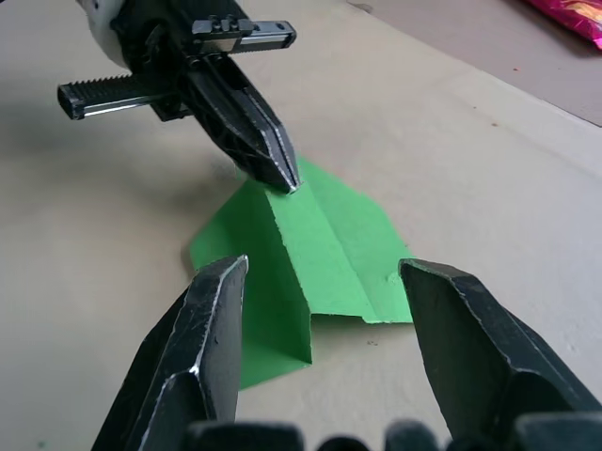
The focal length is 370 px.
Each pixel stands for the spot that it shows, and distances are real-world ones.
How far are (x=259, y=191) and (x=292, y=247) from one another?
0.036 m

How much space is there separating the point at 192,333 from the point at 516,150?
0.258m

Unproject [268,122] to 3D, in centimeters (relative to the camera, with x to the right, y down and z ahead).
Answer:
(-1.5, -4.8, 17.5)

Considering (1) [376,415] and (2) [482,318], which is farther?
(1) [376,415]

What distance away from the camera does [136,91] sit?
0.557ft

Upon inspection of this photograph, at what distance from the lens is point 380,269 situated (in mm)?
175

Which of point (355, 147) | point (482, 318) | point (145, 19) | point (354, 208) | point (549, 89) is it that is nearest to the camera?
point (482, 318)

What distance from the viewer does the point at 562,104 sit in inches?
11.15

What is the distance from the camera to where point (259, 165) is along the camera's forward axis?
17.4 cm

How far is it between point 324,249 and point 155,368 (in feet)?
0.374

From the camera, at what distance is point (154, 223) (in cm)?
20.4

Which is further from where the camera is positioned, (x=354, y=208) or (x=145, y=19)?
(x=354, y=208)

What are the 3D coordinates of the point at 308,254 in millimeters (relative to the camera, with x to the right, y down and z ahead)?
(4, 13, 162)

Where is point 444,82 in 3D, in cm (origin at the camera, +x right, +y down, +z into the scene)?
(11.9, -11.8, 30.3)

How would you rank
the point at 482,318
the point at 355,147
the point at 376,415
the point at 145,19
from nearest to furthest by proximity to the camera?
the point at 482,318, the point at 376,415, the point at 145,19, the point at 355,147

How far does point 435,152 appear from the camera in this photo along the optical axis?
0.815 feet

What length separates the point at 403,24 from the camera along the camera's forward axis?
37.1 centimetres

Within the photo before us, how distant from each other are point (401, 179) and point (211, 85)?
12.6 centimetres

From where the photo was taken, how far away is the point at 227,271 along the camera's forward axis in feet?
0.271

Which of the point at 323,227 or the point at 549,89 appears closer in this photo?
the point at 323,227

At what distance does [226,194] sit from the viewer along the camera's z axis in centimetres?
22.0

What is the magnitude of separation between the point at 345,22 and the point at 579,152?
24.6cm

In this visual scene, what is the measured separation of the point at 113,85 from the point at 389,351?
0.565 feet
